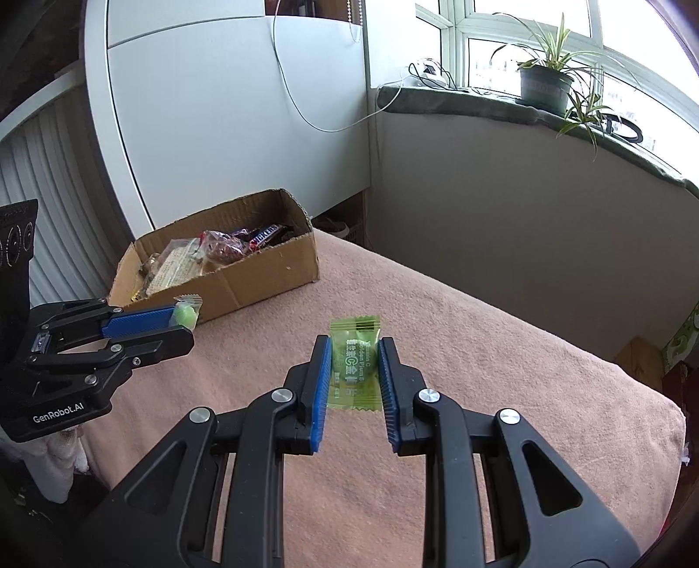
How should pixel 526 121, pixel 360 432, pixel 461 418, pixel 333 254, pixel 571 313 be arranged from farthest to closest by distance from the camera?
pixel 571 313
pixel 526 121
pixel 333 254
pixel 360 432
pixel 461 418

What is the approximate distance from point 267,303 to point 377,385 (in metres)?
0.21

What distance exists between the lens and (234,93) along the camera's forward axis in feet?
1.25

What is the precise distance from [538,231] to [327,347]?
25.47 inches

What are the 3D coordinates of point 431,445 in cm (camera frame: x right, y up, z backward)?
(2.2, -4.7, -6.2)

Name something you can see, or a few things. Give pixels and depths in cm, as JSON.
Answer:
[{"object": "green candy packet", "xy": [353, 366], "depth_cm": 11.8}]

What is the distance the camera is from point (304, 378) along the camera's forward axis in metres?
0.09

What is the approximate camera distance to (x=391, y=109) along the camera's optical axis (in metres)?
0.62

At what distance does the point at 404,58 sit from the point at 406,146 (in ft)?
1.20

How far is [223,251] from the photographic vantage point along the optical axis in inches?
11.46

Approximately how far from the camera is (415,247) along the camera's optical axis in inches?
33.08

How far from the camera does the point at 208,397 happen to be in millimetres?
202

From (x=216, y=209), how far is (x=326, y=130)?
379mm

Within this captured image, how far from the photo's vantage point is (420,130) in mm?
612

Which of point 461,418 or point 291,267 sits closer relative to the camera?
point 461,418

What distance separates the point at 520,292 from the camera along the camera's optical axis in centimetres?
65.5

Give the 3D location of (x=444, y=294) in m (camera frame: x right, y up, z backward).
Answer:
(0.103, -0.020, -0.284)

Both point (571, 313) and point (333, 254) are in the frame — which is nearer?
point (333, 254)
